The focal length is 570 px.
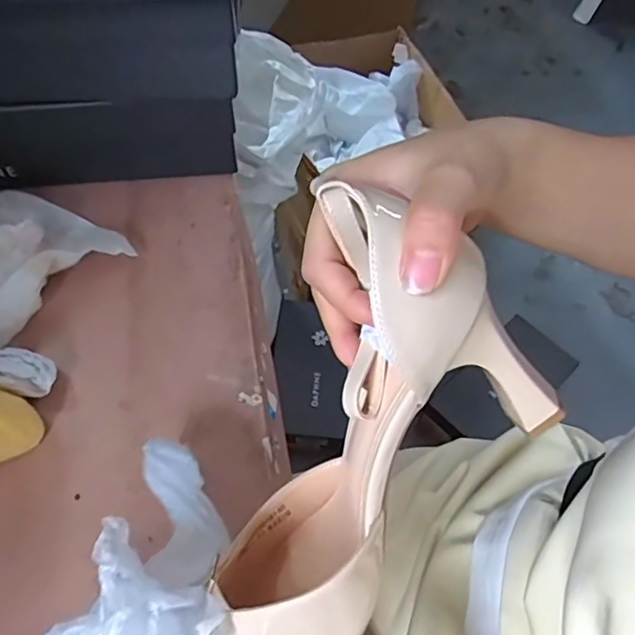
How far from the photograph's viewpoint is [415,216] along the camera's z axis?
0.20 m

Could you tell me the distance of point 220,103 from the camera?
48.2 centimetres

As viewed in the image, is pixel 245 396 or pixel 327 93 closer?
pixel 245 396

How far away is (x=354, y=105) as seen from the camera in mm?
1115

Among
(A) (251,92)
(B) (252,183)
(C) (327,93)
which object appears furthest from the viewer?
(C) (327,93)

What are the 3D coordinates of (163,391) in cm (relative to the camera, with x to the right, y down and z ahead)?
(-12.3, 5.9, 45.2)

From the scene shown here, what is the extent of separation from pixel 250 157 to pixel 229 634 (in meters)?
0.58

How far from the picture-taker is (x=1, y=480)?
41.0cm

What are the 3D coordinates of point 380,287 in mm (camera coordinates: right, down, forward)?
(24, -11, 212)

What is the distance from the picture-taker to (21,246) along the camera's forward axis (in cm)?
46.5

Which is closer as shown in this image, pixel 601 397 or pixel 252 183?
pixel 252 183

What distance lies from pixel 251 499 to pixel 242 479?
0.02 m

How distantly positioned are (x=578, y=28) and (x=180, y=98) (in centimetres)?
189.5

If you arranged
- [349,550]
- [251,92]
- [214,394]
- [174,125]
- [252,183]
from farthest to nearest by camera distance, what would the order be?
[251,92], [252,183], [174,125], [214,394], [349,550]

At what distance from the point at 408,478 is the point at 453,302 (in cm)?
31.9

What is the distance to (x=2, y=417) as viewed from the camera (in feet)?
1.27

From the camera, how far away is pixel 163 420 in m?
0.44

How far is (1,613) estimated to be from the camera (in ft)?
1.22

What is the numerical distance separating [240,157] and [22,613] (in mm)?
532

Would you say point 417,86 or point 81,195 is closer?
point 81,195

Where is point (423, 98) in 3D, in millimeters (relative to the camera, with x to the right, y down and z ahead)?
(219, -452, 1168)

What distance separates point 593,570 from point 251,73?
80.7cm

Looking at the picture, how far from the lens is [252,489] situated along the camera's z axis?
0.42m
